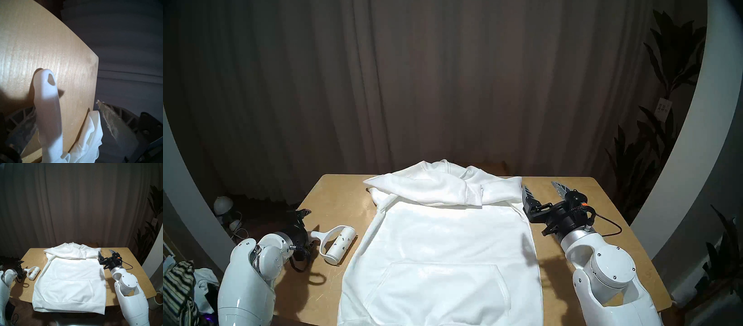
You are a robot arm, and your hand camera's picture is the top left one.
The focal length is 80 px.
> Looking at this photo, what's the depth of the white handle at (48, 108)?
About 8.3 cm
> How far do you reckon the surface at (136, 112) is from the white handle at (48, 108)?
About 103.1 cm
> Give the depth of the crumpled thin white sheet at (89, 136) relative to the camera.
About 29.0 cm
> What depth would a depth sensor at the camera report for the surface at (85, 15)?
About 94.4 cm
